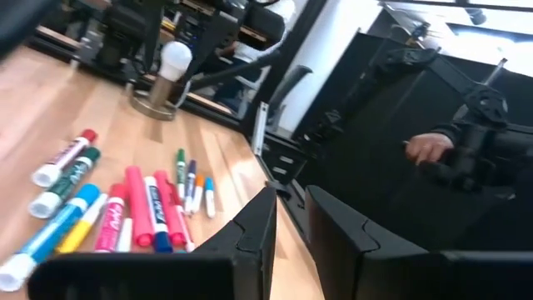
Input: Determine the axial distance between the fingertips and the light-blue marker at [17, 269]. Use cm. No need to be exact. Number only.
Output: 5
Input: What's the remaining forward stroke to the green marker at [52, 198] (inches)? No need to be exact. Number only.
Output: 5
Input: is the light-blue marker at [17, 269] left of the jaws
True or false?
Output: true
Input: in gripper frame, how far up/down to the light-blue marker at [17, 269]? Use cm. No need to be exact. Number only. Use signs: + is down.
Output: 8
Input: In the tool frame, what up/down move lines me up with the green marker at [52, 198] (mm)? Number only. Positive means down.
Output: 67
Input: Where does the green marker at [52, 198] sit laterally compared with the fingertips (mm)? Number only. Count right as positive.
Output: -207
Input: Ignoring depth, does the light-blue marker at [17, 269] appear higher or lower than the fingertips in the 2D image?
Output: lower
